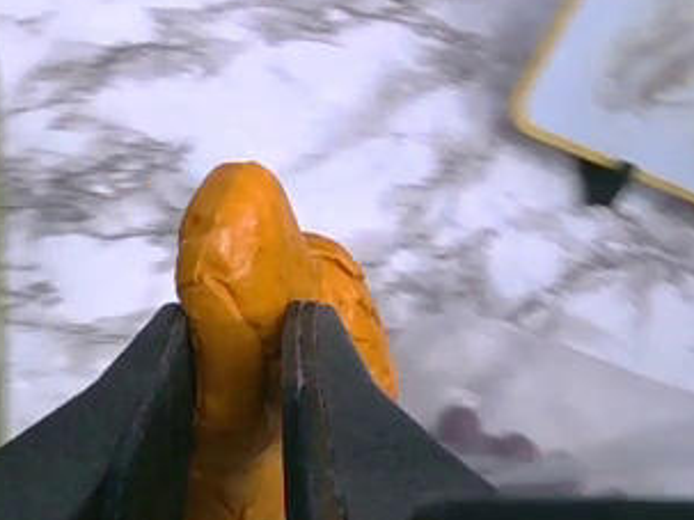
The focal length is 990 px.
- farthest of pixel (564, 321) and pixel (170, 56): pixel (564, 321)
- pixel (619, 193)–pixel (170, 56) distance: 30cm
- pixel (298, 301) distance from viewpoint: 14cm
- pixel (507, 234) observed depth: 60cm
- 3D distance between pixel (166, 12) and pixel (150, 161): 8cm
